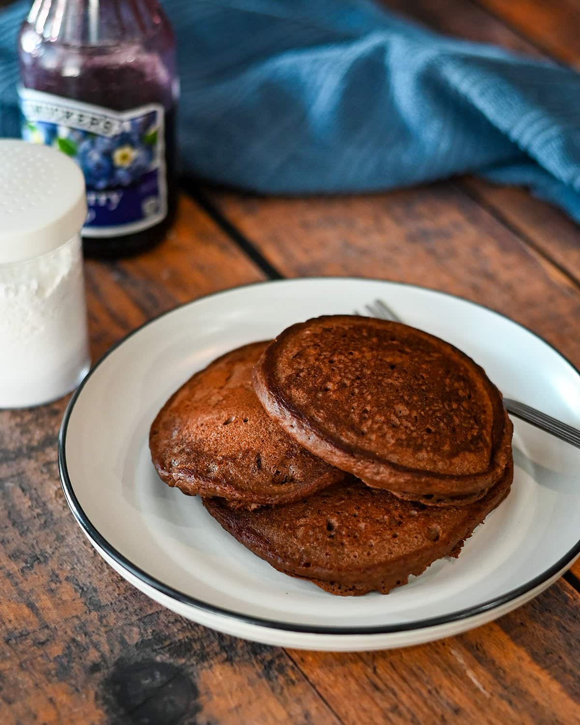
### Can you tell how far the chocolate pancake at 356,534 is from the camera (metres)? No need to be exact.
Depth: 0.48 m.

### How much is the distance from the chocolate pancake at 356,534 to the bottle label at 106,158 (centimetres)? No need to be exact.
Straight line: 26 cm.

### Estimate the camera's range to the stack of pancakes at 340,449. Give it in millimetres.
Depth: 475 mm.

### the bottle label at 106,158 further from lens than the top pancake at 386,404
Yes.

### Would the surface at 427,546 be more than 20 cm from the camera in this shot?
Yes.

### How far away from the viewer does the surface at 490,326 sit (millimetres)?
The camera is 612 mm from the surface at 490,326.

